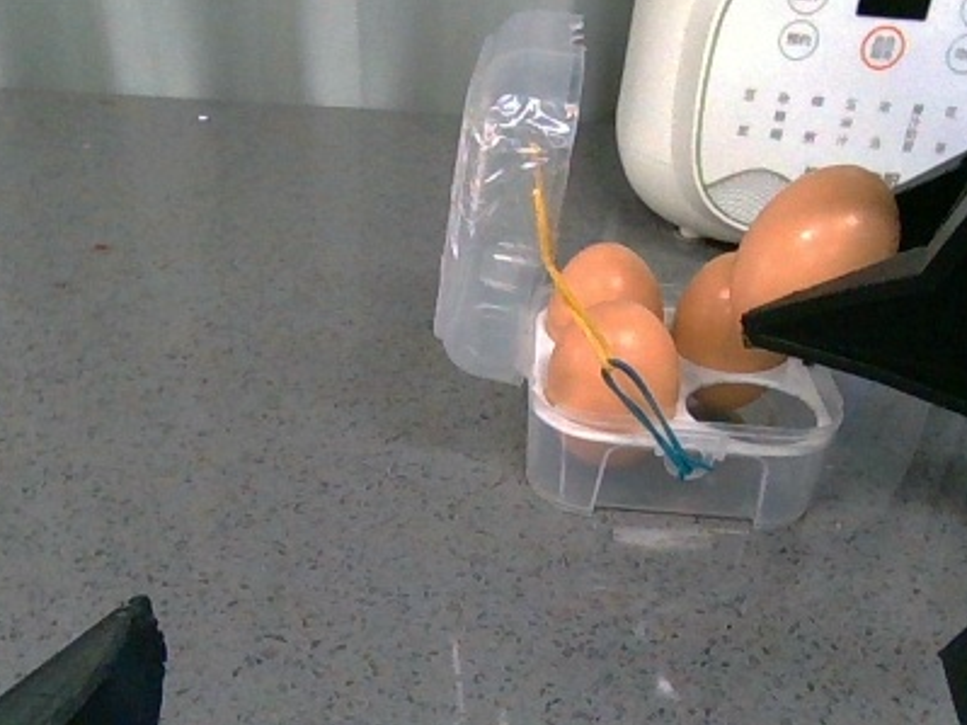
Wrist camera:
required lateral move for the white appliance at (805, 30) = right
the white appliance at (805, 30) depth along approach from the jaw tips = 0.383 meters
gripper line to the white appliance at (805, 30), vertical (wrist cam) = up: 0.010 meters
